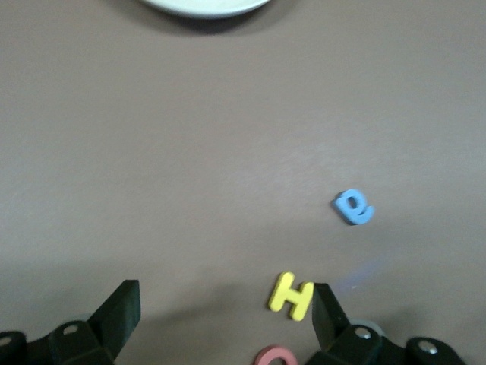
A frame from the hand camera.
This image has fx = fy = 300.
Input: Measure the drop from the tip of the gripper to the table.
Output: Roughly 7 cm.
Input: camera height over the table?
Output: Roughly 24 cm.
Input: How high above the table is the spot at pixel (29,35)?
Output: Roughly 0 cm.
